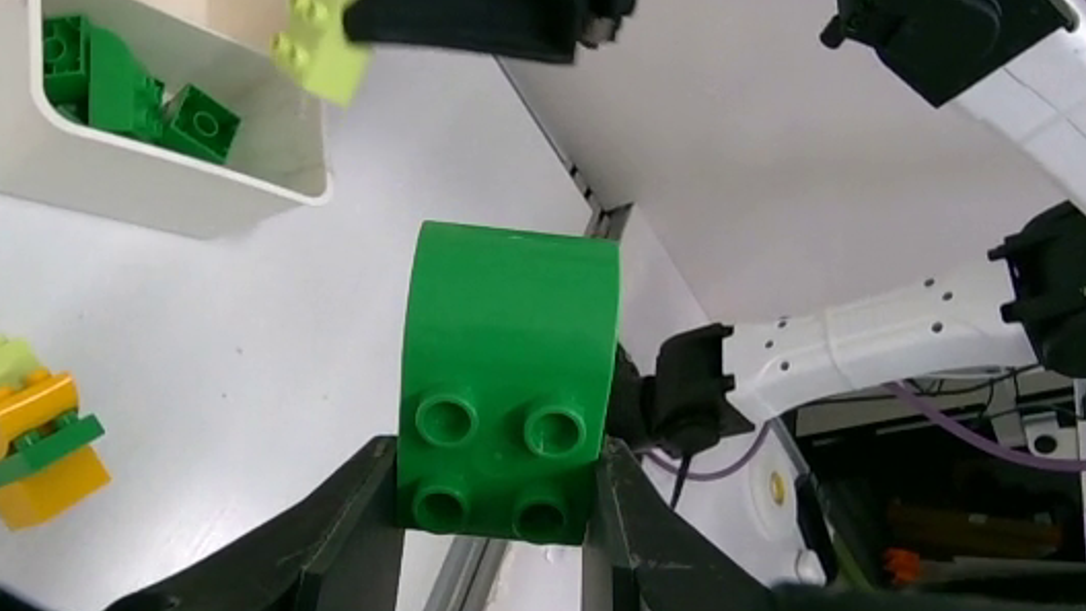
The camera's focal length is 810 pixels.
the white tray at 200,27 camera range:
39.3 centimetres
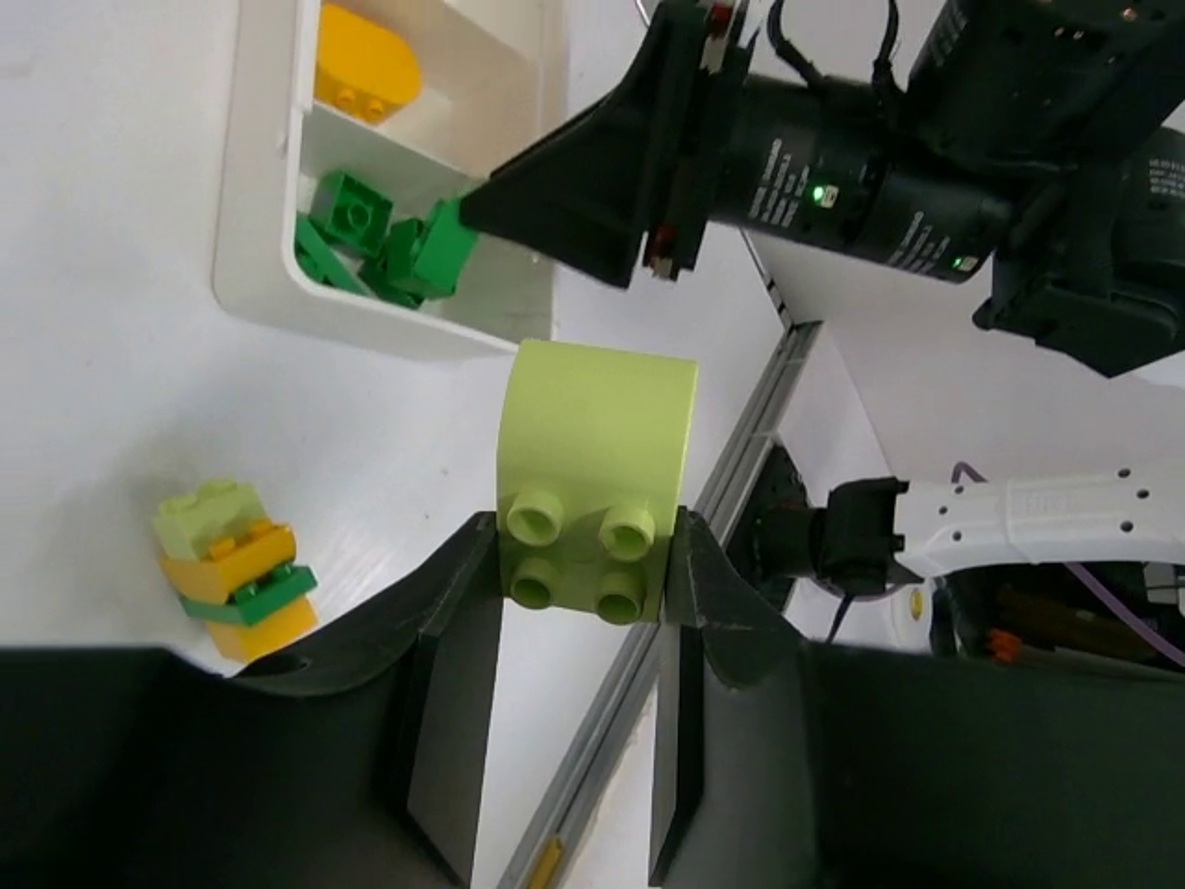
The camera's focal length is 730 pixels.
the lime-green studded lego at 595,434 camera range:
12.8 centimetres
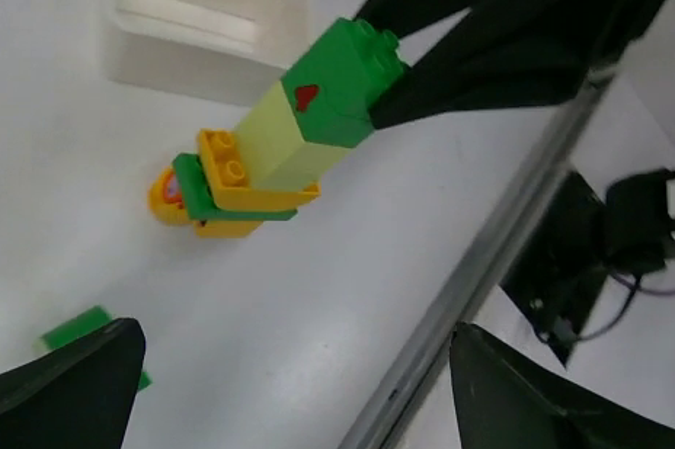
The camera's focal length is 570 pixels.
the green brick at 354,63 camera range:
21.4 centimetres
